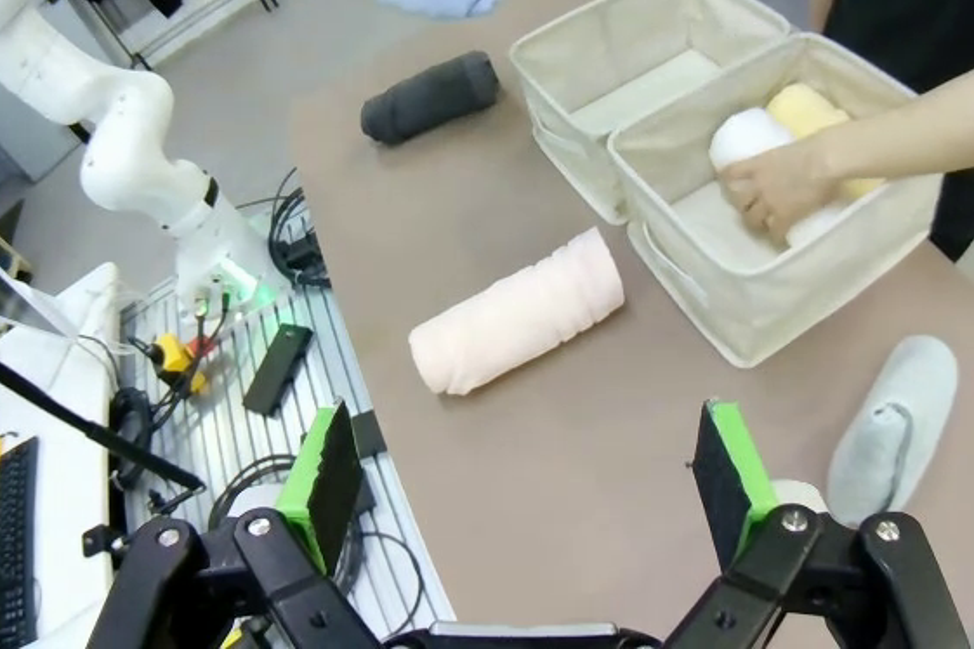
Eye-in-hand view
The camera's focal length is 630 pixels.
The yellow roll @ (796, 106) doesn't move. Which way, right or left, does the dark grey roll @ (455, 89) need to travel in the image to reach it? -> Right
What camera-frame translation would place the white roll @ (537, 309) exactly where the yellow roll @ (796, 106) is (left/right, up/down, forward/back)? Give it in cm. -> 28.6 centimeters right / 21.2 centimeters up / 4.1 centimeters forward
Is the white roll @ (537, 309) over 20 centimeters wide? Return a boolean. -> False
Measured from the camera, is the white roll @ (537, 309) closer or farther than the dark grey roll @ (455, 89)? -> Closer
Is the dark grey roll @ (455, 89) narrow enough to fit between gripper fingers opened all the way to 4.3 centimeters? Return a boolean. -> False
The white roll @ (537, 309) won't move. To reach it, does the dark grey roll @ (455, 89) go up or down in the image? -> Down
